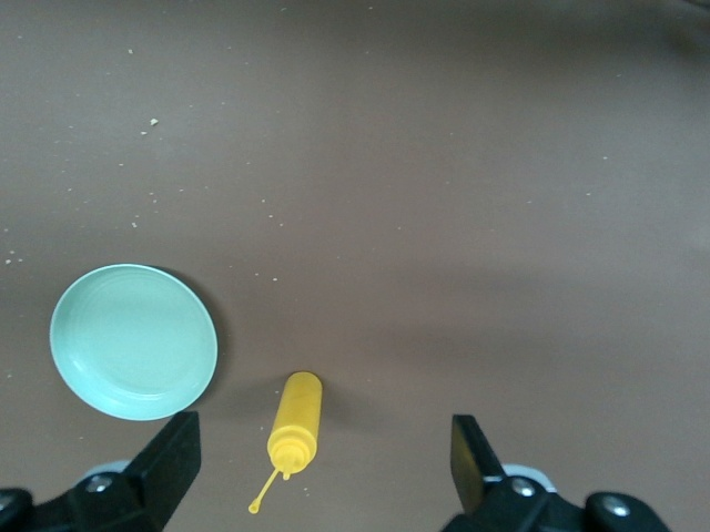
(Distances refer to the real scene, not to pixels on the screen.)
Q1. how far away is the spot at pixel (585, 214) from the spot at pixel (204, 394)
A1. roughly 52.6 cm

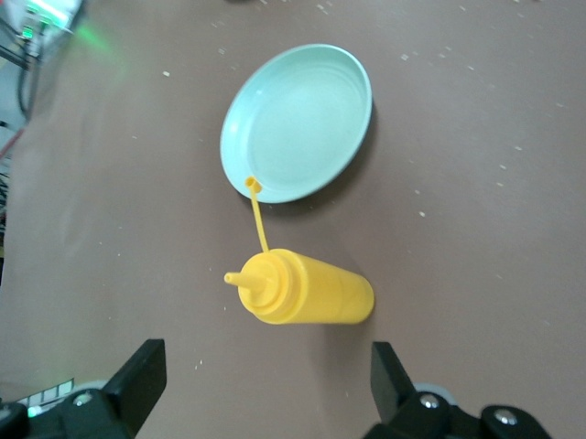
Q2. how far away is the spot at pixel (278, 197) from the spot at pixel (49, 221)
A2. roughly 54.1 cm

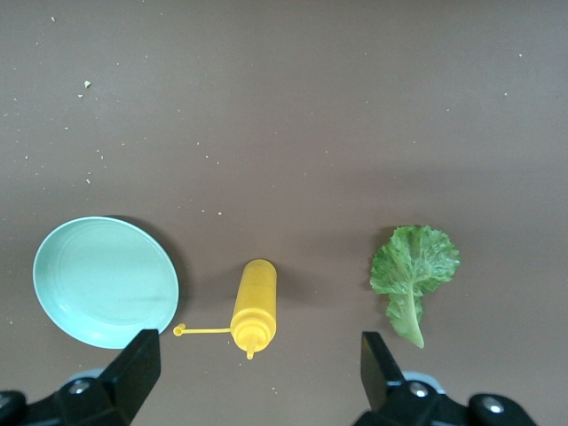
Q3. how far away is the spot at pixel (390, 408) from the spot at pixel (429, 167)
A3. roughly 40.1 cm

